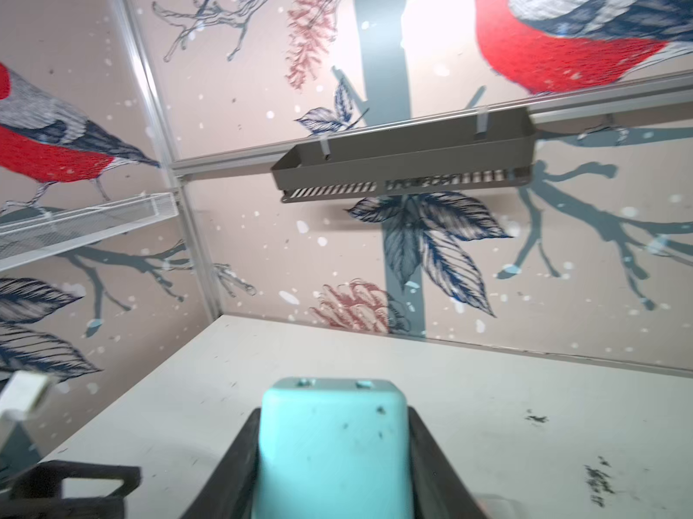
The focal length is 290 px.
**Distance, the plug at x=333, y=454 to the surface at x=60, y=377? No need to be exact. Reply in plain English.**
The distance of the plug at x=333, y=454 from the surface at x=60, y=377 is about 31 in.

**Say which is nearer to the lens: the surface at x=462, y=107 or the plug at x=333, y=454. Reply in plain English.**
Of the surface at x=462, y=107 and the plug at x=333, y=454, the shallower in depth is the plug at x=333, y=454.

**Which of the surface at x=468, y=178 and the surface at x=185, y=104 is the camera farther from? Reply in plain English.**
Of the surface at x=468, y=178 and the surface at x=185, y=104, the more remote from the camera is the surface at x=185, y=104.

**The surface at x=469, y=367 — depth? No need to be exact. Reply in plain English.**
The camera depth at the surface at x=469, y=367 is 22 in.

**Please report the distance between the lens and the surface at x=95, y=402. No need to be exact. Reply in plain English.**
The distance between the camera and the surface at x=95, y=402 comes out to 25 in.

